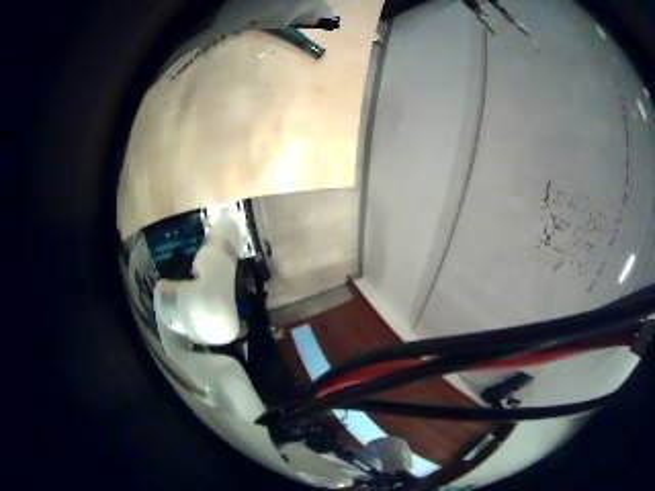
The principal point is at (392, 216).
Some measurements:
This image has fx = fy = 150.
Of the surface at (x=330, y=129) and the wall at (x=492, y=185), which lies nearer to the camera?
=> The surface at (x=330, y=129).
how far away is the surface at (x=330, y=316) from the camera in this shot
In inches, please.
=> Around 48.3 inches.
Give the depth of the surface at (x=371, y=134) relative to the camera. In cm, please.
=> Around 109.3 centimeters.
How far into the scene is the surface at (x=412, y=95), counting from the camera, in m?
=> Around 0.740 meters.
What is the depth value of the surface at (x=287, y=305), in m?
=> Around 1.198 meters.
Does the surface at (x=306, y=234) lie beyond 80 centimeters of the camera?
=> Yes.
